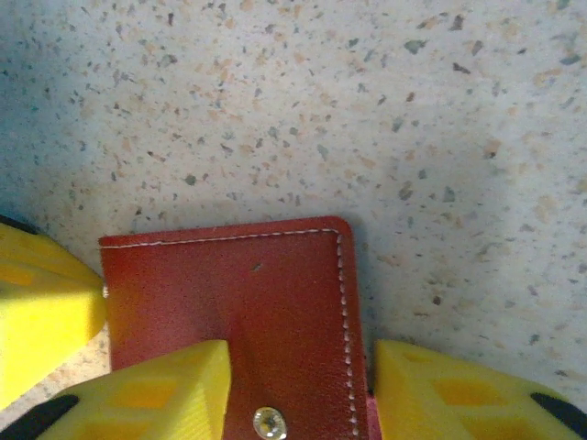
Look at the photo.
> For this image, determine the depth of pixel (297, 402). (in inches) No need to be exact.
4 in
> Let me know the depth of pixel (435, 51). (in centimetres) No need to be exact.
8 cm
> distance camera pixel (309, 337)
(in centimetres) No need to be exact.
9 cm
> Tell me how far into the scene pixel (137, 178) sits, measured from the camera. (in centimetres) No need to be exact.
12 cm
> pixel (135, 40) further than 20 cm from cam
no
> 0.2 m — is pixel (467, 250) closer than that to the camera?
yes
